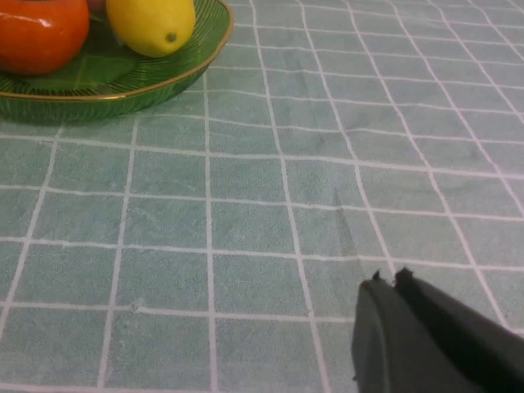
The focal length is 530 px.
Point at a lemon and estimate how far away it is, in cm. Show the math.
Location: (150, 1)
Edge pixels: (107, 13), (195, 13)
Apparent size = 195 - 107 = 88 px
Physical size ≈ 6.5 cm
Distance from the camera = focal length × physical size / apparent size = 530 × 6.5 / 88 = 39.1 cm
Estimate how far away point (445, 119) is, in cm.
39.2
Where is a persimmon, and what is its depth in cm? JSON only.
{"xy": [24, 7], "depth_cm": 35.4}
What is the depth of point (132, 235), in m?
0.287
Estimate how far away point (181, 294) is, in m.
0.261
